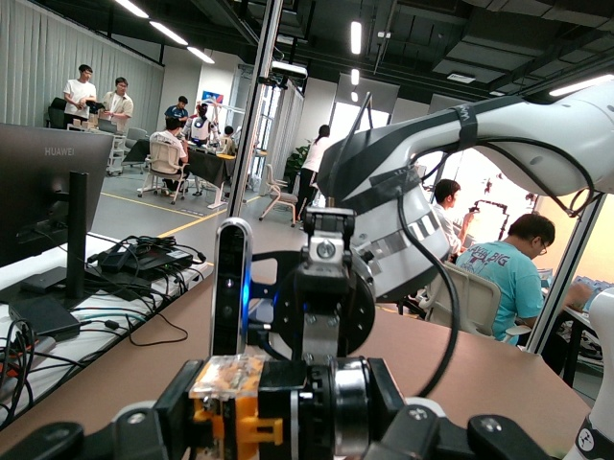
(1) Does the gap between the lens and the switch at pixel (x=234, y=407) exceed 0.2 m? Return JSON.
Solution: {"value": false}
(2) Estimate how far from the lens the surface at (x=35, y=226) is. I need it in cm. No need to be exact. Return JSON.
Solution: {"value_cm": 89}
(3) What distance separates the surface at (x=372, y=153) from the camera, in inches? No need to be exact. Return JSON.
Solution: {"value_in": 16}
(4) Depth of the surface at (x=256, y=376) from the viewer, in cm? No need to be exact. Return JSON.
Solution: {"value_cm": 14}
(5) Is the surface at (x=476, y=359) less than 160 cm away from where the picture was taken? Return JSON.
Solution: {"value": true}
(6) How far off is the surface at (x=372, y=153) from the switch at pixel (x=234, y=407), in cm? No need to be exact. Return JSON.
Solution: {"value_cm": 34}
